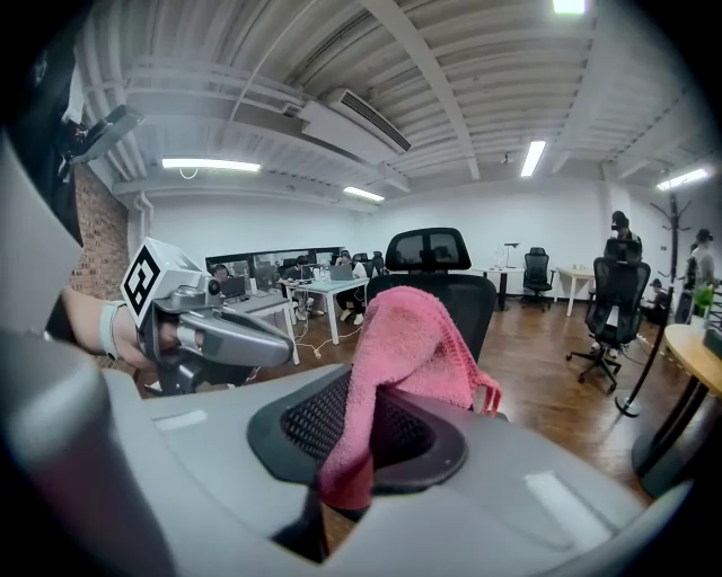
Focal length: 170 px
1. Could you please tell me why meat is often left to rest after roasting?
To help it keep its juices
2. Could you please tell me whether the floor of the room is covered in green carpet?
No, the floor is brown and looks like wood.
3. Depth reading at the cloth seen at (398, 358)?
0.1 metres
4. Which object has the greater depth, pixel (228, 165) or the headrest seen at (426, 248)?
Pixel (228, 165)
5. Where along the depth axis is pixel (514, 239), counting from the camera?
2.7 metres
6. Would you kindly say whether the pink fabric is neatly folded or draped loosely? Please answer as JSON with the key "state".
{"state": "draped loosely"}
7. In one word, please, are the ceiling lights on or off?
On
